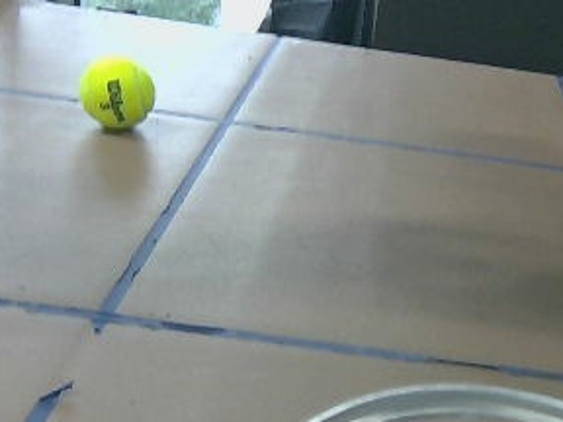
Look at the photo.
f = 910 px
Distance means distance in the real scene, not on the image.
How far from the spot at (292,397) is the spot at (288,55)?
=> 777 mm
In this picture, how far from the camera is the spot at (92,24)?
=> 1260 mm
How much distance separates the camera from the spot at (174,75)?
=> 1079 mm
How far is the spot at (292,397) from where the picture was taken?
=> 511 mm
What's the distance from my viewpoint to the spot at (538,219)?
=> 783 mm
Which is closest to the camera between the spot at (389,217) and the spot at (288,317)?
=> The spot at (288,317)
